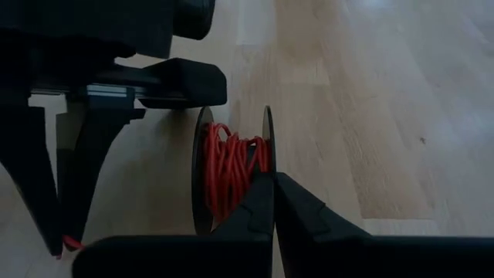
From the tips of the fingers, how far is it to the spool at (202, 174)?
3.3 centimetres

